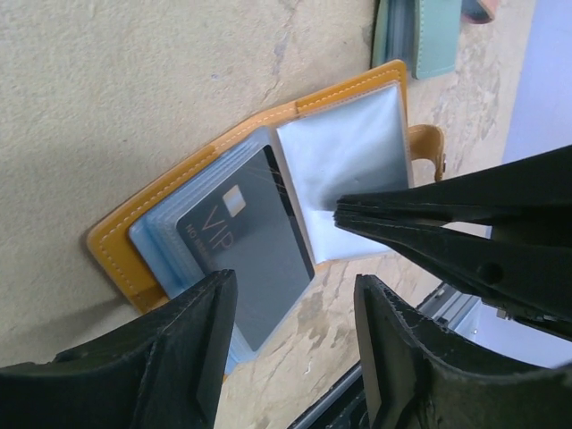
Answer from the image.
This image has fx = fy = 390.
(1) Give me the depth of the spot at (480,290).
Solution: 5.7 in
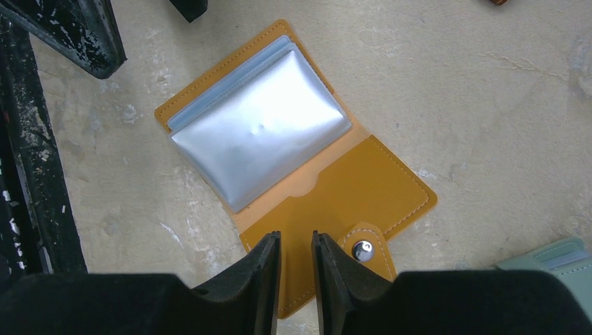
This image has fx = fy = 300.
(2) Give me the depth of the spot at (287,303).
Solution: 6.1 in
